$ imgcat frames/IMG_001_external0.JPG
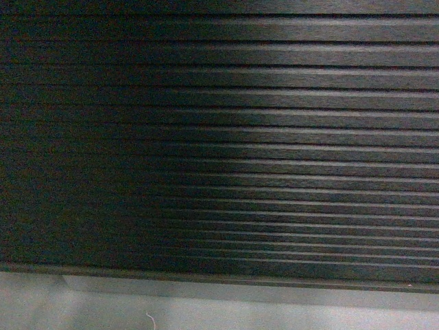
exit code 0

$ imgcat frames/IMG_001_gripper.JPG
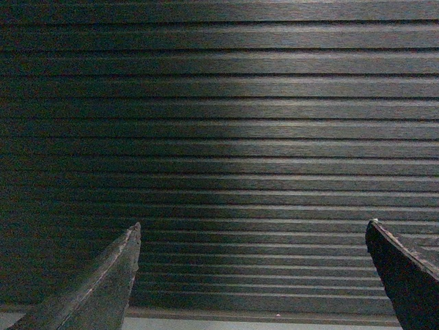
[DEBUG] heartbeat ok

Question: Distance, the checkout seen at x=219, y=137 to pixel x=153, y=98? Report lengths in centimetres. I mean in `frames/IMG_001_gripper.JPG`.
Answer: 8.0 centimeters

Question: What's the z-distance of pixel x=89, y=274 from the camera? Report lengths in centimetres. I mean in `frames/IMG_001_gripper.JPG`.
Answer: 7.4 centimeters

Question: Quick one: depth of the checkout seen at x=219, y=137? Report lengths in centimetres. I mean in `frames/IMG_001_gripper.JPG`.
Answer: 29.8 centimeters

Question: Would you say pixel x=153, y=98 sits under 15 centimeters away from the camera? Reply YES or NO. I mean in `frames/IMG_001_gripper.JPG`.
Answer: NO

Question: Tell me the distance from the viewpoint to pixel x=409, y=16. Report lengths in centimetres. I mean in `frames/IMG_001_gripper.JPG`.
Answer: 23.7 centimeters

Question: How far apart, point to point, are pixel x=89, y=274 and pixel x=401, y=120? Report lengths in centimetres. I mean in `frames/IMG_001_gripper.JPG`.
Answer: 31.6 centimeters

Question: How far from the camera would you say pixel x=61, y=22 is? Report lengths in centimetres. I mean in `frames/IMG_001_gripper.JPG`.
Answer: 24.8 centimeters

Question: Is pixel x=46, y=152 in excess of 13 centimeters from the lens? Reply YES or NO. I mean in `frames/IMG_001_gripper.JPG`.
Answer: YES

